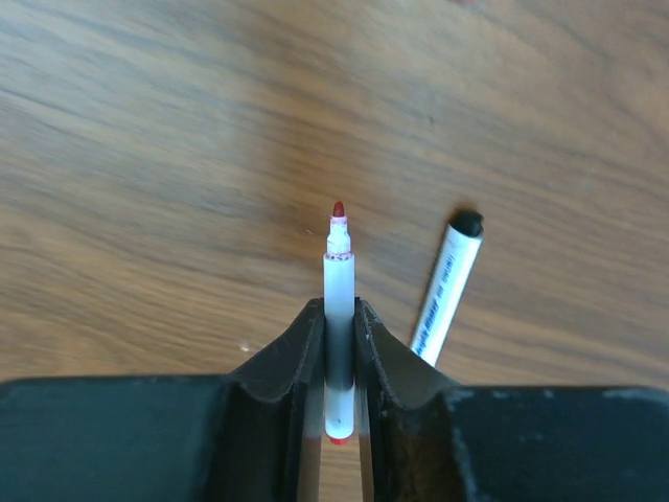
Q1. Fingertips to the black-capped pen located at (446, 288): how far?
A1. Estimated at 0.050 metres.

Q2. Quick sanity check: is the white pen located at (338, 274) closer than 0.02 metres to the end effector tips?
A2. no

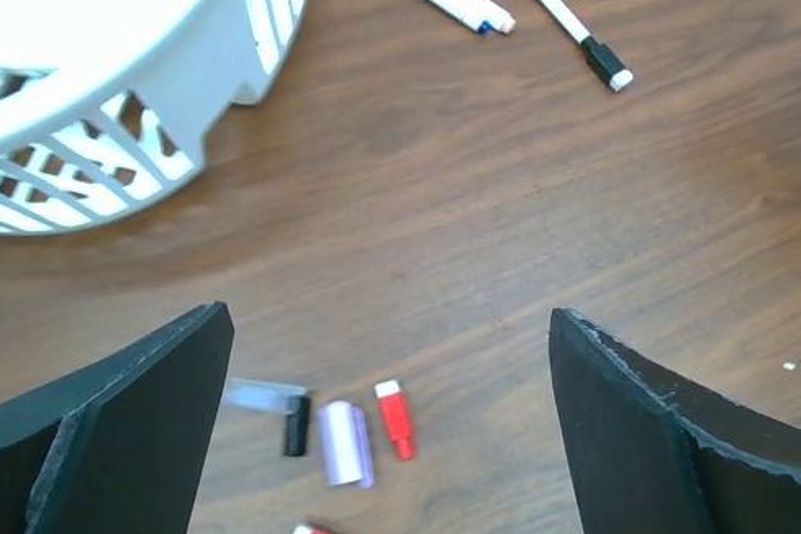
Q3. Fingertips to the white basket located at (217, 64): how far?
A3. Estimated at 0.214 metres.

